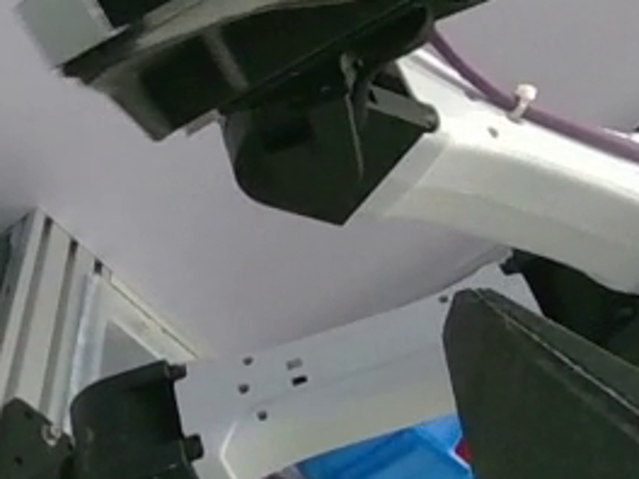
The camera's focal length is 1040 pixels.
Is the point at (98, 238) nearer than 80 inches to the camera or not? yes
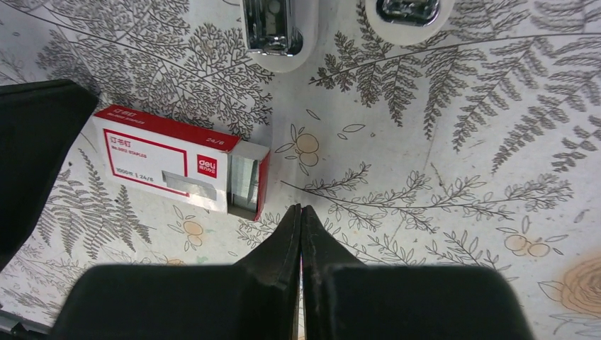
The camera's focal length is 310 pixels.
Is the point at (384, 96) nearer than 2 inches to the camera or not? no
